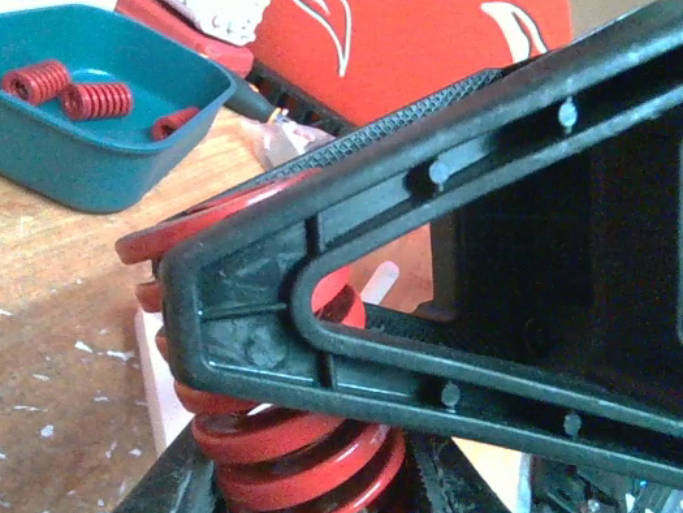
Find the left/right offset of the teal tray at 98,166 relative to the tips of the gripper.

left by 136 millimeters

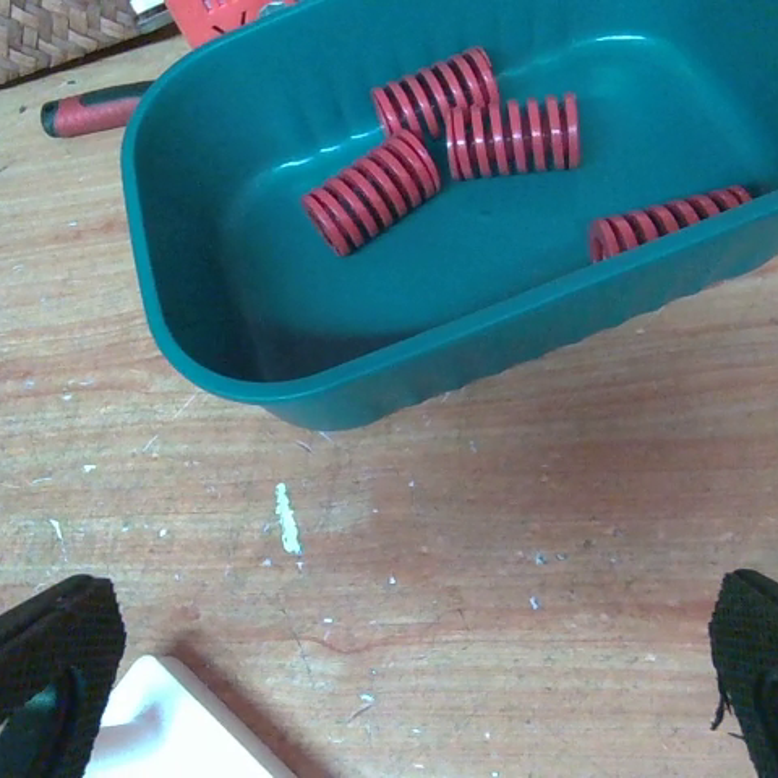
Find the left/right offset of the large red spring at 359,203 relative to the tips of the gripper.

left by 24 millimeters

